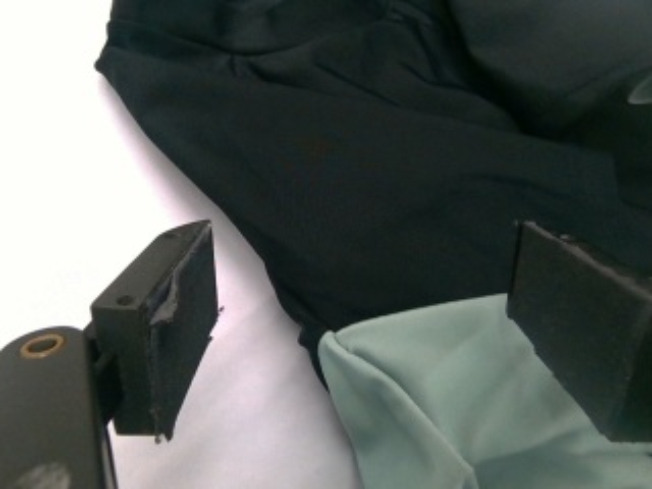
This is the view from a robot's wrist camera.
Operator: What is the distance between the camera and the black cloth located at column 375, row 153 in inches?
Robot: 6.0 in, roughly.
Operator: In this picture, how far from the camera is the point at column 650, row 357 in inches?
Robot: The depth is 2.7 in.
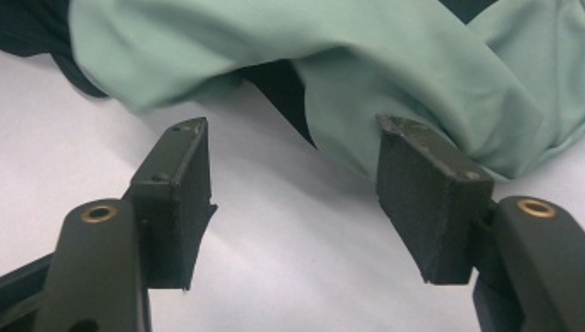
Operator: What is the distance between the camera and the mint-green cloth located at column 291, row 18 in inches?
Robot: 4.6 in, roughly.
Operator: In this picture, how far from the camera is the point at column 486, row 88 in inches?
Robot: The depth is 4.6 in.
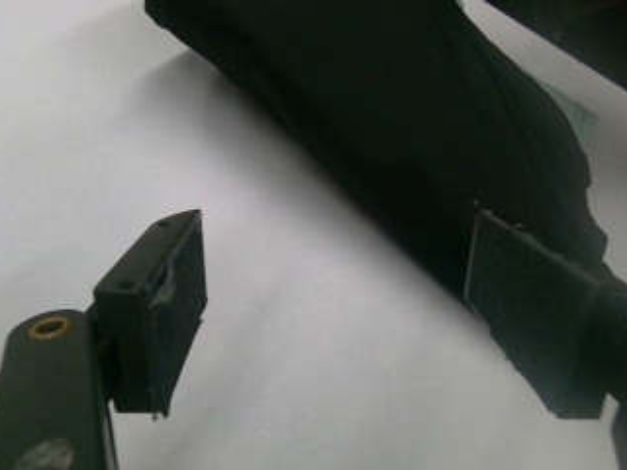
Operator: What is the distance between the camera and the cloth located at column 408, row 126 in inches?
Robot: 7.4 in, roughly.
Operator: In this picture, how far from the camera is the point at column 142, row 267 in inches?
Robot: The depth is 3.0 in.
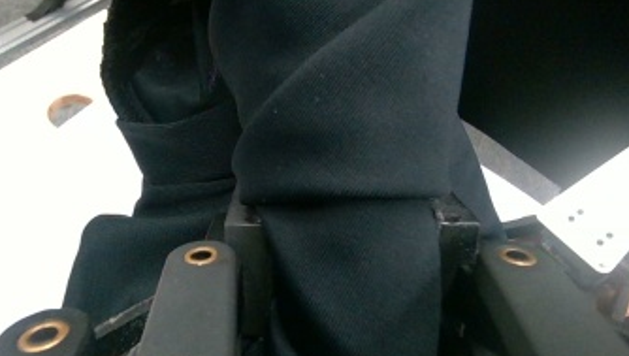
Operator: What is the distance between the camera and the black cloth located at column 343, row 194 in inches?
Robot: 2.8 in, roughly.
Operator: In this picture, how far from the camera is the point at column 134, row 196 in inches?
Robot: The depth is 13.9 in.
